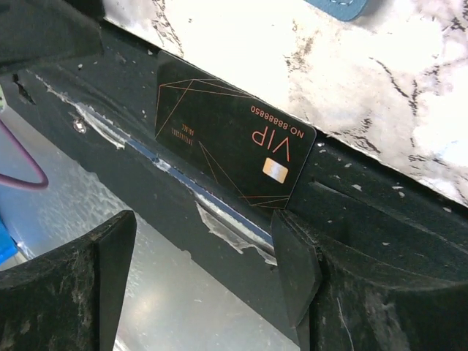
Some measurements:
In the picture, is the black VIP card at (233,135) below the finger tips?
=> No.
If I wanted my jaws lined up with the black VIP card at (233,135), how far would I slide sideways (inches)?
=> 0.5 inches right.
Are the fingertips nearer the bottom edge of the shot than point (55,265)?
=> No.
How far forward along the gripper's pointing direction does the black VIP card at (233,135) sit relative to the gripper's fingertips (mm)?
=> 25 millimeters.
